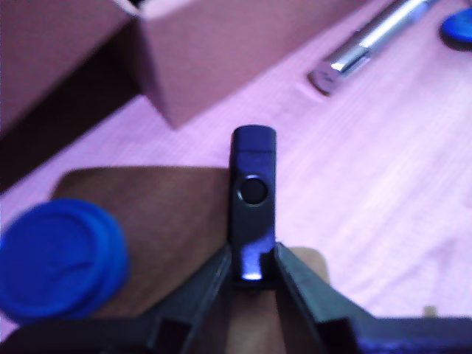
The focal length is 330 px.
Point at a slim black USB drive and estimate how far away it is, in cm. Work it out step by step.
Position in the image: (254, 203)
Endpoints: (252, 125), (252, 286)
Size in the image = 286 - 125 = 161 px
True size ≈ 6.8 cm
Depth = focal length * true size / size in the image = 330 * 6.8 / 161 = 13.9 cm
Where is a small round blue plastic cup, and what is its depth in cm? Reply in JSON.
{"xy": [61, 258], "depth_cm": 9.4}
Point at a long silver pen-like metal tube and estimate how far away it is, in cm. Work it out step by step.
Position in the image: (372, 40)
Endpoints: (361, 28), (380, 50)
Size in the image = sqrt((380 - 361)^2 + (50 - 28)^2) = 29 px
True size ≈ 1.4 cm
Depth = focal length * true size / size in the image = 330 * 1.4 / 29 = 15.9 cm
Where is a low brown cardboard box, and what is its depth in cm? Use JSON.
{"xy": [220, 52], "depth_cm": 13.0}
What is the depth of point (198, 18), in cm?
10.6
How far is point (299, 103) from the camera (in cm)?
16.7
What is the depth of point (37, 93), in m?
0.09
